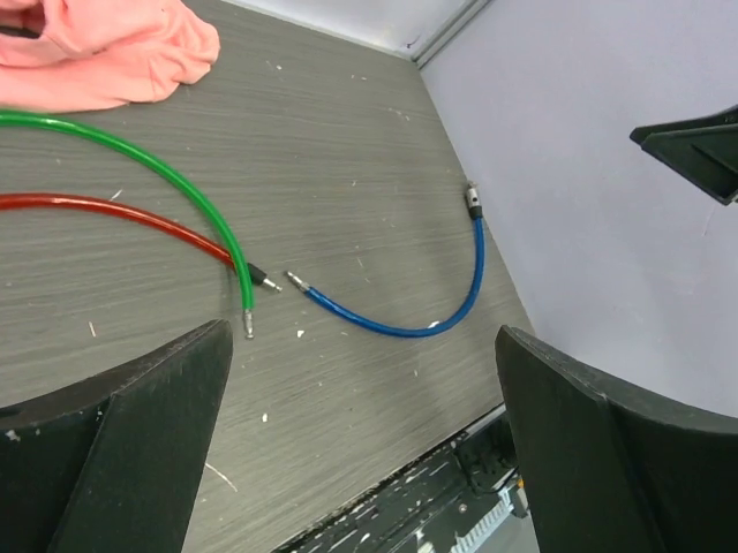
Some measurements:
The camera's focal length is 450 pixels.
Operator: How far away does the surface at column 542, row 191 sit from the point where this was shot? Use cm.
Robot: approximately 88.2 cm
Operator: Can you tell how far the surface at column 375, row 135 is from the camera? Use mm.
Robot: approximately 782 mm
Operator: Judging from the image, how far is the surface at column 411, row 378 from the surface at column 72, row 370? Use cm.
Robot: approximately 39.5 cm
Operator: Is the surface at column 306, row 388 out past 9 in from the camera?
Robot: yes
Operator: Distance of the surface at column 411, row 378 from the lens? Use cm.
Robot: approximately 61.8 cm
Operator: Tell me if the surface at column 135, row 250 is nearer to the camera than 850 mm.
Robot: yes
